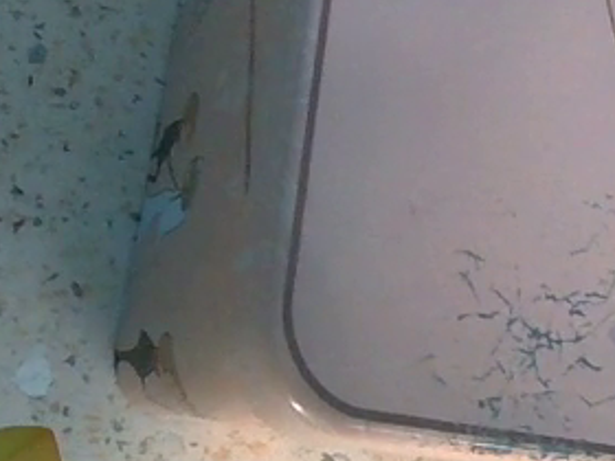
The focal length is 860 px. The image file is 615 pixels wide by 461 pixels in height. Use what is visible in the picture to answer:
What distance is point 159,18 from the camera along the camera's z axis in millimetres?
210

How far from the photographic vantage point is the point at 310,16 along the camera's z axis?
13.3 centimetres

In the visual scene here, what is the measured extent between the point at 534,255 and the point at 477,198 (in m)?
0.014

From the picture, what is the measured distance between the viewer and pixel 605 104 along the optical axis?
0.158 m

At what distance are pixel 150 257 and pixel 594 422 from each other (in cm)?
9.4

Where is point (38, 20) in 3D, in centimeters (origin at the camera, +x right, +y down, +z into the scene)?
(-6.2, -4.8, 19.6)

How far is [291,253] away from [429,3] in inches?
2.04

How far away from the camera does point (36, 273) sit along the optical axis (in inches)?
7.37

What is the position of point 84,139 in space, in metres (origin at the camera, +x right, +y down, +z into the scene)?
(-0.051, -0.021, 0.197)

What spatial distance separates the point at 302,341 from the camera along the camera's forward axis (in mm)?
121

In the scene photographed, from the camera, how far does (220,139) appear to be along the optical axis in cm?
15.6

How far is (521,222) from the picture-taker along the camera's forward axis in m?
0.144

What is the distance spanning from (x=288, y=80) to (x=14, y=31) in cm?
9.0

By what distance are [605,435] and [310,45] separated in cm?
8.1

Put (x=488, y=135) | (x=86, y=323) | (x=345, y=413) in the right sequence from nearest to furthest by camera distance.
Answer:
(x=345, y=413) < (x=488, y=135) < (x=86, y=323)

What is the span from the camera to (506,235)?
142 mm

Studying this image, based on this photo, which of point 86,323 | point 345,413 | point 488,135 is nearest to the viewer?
point 345,413

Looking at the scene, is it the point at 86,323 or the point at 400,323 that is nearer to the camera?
the point at 400,323

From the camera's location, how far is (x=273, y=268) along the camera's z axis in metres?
0.123

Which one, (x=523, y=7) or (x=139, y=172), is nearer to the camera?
(x=523, y=7)

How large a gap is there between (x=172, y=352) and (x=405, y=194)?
55mm

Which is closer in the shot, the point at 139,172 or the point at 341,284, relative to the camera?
the point at 341,284

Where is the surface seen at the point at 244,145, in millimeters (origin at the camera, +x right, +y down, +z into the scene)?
(-10, -14, 144)
